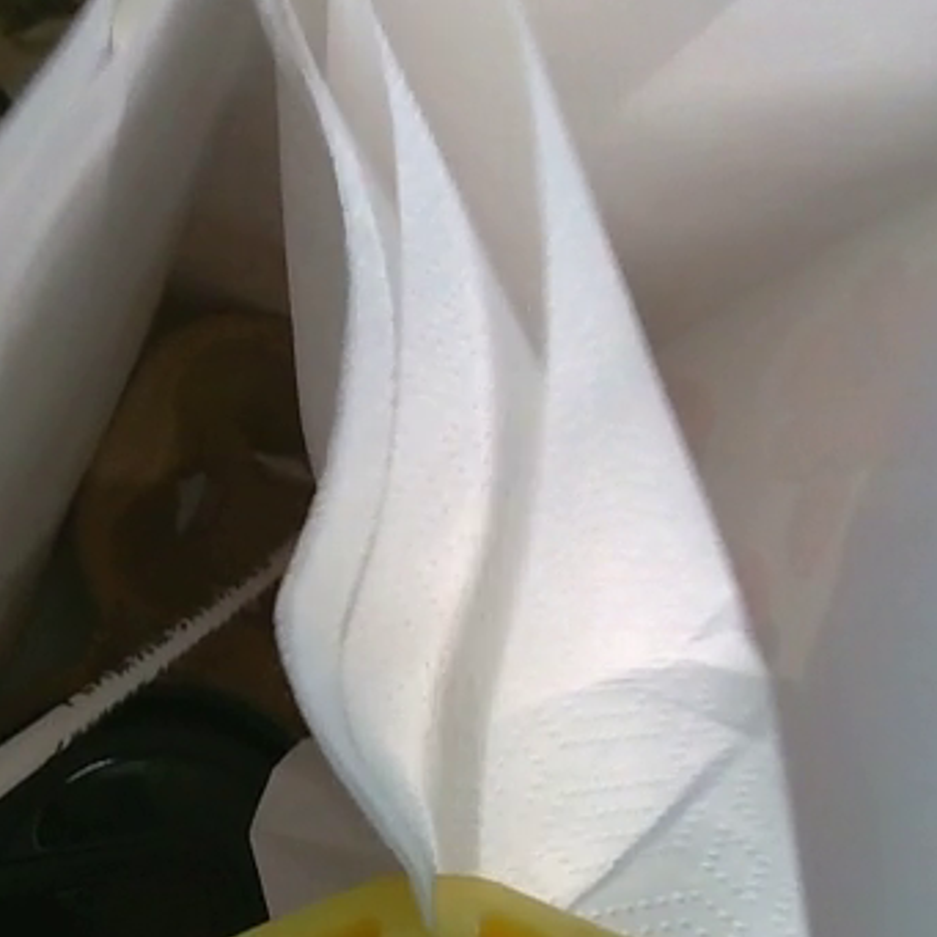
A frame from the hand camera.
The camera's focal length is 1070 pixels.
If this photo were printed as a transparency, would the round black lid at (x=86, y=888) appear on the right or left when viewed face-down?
Right.
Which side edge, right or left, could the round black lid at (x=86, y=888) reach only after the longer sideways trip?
Right.
